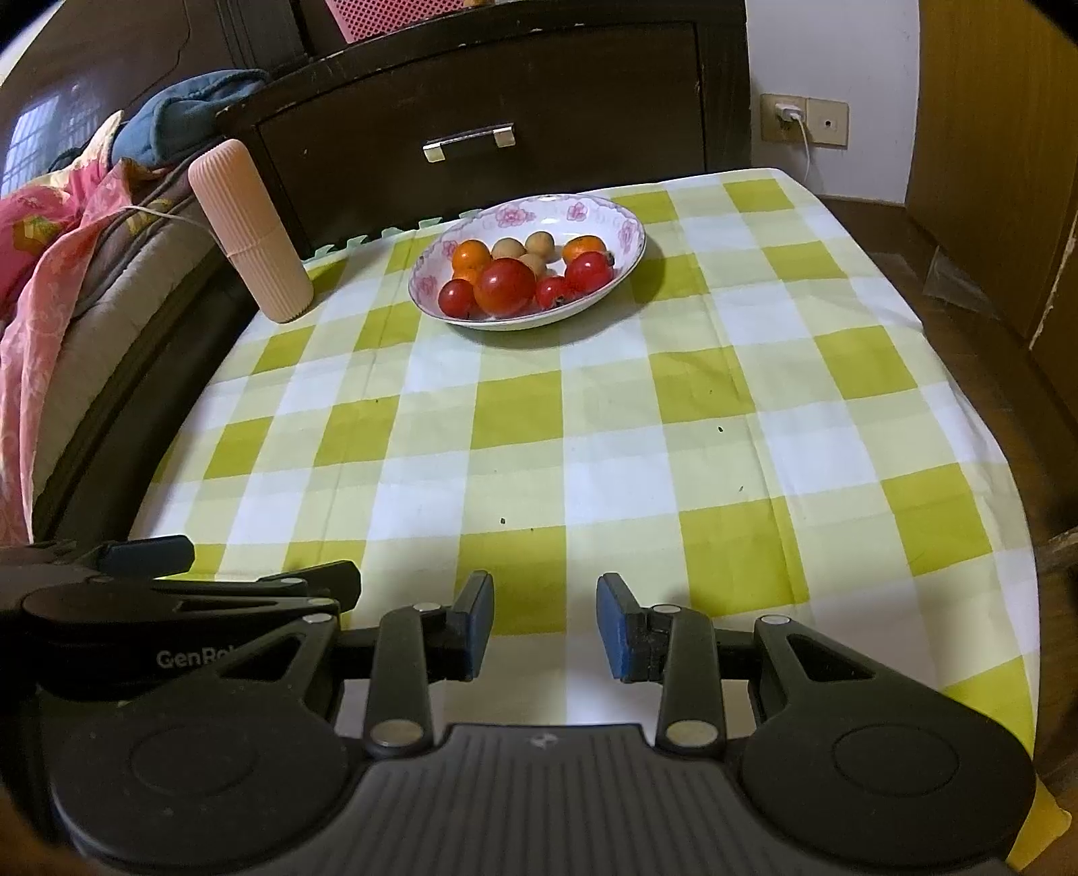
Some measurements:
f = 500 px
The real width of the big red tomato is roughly 0.04 m.
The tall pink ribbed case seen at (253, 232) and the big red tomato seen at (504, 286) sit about 0.24 m from each other.
